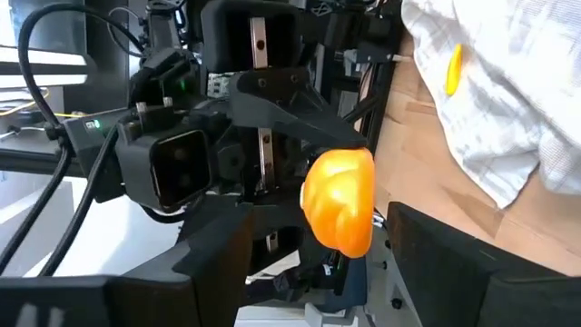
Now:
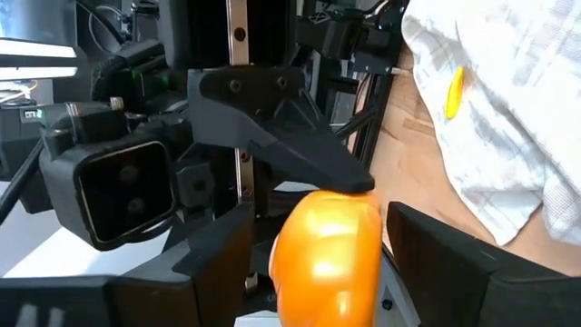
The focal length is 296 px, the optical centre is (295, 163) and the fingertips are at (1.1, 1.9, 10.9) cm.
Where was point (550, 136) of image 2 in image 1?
[542, 93]
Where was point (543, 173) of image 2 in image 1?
[538, 131]
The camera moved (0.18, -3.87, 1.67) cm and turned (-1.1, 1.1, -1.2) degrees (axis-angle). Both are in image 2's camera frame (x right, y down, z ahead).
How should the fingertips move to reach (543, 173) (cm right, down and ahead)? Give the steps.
Same point in image 1: (538, 131)
Lens distortion: small
With the camera's turn undone = (538, 131) rotated by (1.1, -1.1, 1.2) degrees = (530, 131)
Parallax in y = 131 - 173 = -42 px
Pixels from centre = 131 - 163 = -32 px
Depth = (focal length * move down - pixels from centre * move ahead) / parallax = (296 * (-3.87) - (-32) * 1.67) / (-42) = (-1145.52 - (-53.44)) / (-42) = -1092.08 / (-42) = 26.0 cm
Right of the camera ≈ 22.1 cm
Down from the camera ≈ 0.8 cm
Offset = (right, down, depth) - fingertips = (22.1, 0.8, 26.0) - (1.1, 1.9, 10.9) = (21.0, -1.1, 15.1) cm
Is that point where the fingertips would close? no
